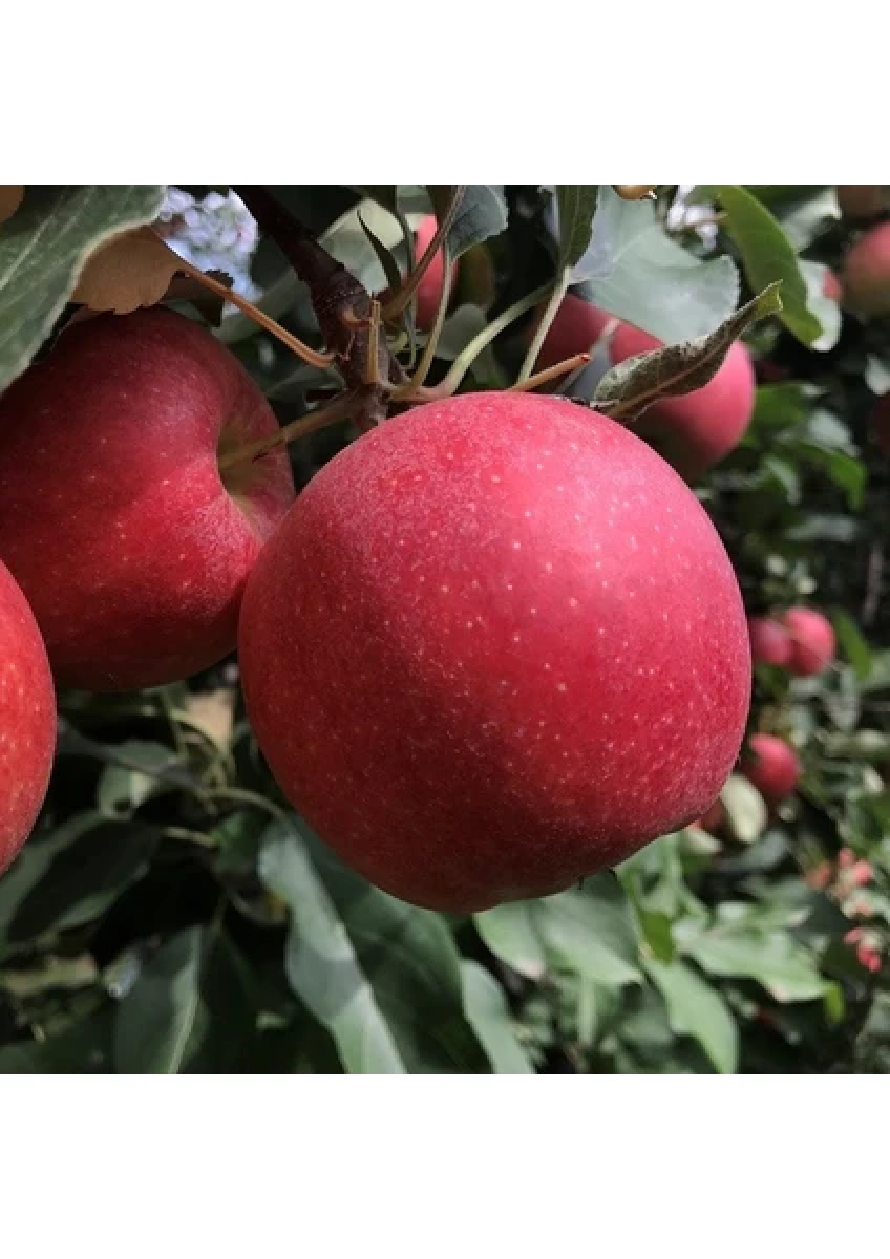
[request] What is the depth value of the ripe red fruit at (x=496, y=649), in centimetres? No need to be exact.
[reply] Roughly 27 cm.
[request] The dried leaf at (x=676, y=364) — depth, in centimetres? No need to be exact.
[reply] Estimated at 29 cm.
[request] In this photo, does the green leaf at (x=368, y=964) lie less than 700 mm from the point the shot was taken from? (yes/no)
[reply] yes
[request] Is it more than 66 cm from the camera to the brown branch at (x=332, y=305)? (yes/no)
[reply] no
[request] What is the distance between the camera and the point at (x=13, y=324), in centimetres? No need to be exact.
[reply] Its depth is about 25 cm.
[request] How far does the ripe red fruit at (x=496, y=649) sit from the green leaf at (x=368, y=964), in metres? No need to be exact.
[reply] The distance is about 0.17 m.
